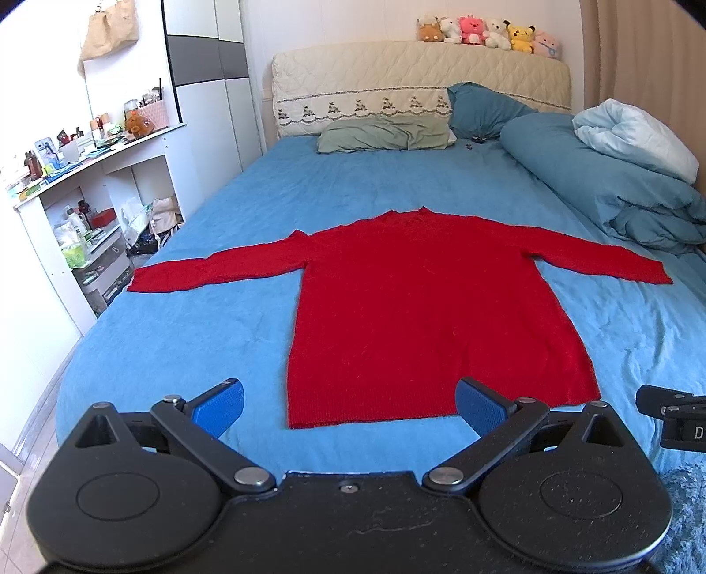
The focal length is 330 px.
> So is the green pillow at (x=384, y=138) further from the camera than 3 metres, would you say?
no
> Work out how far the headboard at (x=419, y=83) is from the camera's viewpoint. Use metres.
That's 1.46 metres.
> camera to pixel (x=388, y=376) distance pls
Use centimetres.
Looks like 37 centimetres.
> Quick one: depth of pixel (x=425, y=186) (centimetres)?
Around 92 centimetres.
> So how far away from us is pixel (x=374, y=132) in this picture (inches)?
Looks like 53 inches.
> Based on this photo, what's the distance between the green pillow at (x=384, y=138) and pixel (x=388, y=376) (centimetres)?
129 centimetres
